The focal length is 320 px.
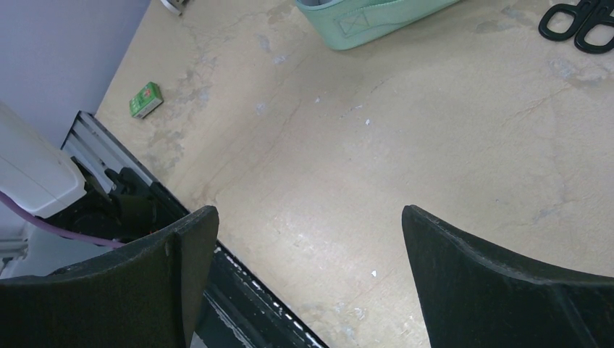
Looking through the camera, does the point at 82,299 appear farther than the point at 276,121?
No

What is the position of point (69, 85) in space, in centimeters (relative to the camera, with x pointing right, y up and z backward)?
(-44.2, 17.0, -56.3)

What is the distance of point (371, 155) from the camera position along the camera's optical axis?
0.349 metres

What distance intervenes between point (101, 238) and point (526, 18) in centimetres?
53.0

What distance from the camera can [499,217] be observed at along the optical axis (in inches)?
11.38

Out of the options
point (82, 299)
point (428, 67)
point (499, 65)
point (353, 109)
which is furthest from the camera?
point (353, 109)

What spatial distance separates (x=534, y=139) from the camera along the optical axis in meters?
0.285

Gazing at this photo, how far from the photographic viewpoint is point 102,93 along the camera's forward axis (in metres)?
0.610

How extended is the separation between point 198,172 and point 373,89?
271mm

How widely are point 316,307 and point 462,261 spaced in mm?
293

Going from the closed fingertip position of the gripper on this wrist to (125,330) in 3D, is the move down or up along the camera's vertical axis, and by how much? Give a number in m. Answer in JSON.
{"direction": "down", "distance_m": 0.022}

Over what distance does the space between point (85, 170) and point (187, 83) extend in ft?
0.643

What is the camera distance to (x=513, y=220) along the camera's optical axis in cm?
28.4

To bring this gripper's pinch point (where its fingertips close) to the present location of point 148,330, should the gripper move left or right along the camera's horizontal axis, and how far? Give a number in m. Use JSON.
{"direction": "left", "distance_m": 0.044}

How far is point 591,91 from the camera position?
27.1 centimetres

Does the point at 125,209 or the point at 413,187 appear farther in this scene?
the point at 125,209

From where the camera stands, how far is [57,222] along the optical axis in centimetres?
34.0

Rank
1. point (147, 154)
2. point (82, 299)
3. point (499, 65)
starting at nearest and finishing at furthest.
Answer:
point (82, 299) < point (499, 65) < point (147, 154)

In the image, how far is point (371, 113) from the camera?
0.355 meters

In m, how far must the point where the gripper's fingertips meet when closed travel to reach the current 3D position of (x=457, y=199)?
0.212

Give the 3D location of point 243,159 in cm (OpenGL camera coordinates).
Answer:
(-9.3, 2.7, -42.4)

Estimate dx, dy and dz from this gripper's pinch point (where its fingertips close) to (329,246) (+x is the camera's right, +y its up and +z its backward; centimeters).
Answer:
(2.1, -6.0, -20.8)

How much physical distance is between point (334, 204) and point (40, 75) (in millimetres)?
550

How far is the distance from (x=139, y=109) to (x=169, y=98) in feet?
0.179

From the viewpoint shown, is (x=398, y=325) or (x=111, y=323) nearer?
(x=111, y=323)

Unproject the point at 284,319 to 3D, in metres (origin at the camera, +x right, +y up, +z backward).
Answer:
(-0.034, -0.164, -0.366)

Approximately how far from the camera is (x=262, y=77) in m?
0.427
